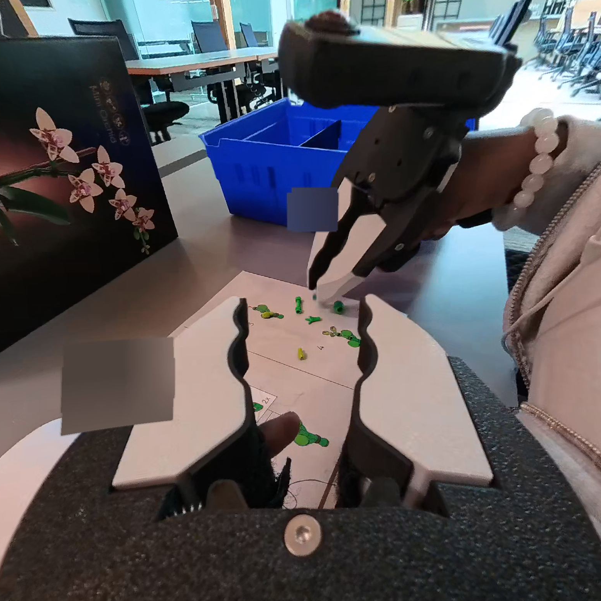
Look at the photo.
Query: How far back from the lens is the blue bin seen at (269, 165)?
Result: 36.3 cm.
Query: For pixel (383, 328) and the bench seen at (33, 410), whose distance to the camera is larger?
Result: The bench seen at (33, 410).
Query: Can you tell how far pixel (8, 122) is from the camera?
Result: 23.1 cm.
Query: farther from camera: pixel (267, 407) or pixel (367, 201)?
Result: Pixel (367, 201).
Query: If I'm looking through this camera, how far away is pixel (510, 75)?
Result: 17.4 cm.
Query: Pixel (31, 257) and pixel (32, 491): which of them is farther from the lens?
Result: Pixel (31, 257).
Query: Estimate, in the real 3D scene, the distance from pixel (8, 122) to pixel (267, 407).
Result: 27.1 cm.
